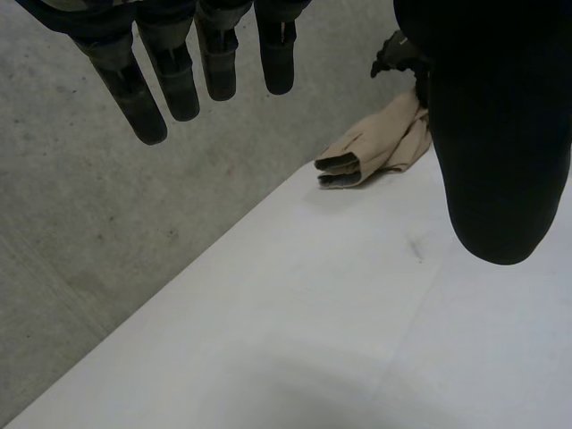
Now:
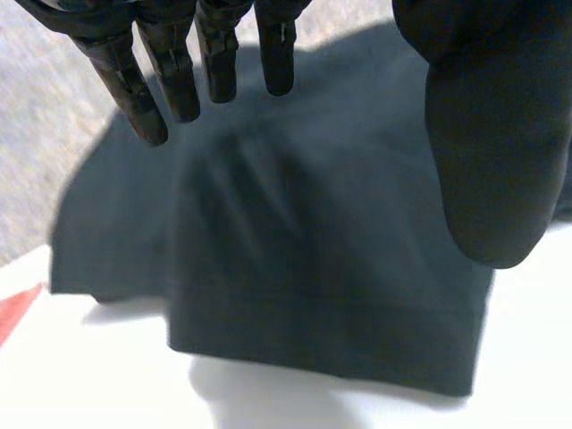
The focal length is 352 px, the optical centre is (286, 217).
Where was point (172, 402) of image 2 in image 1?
out of view
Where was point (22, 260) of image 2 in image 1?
out of view
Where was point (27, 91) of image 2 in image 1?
out of view
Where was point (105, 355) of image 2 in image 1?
out of view
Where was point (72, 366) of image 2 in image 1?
out of view
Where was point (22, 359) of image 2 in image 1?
out of view
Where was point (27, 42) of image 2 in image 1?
out of view
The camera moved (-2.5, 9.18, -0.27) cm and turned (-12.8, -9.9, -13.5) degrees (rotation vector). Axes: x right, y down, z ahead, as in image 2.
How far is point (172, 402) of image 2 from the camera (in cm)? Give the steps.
Same point in image 1: out of view, so can't triangulate
Depth: about 20.4 cm
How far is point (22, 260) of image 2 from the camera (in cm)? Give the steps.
Same point in image 1: out of view, so can't triangulate
Depth: about 58.3 cm
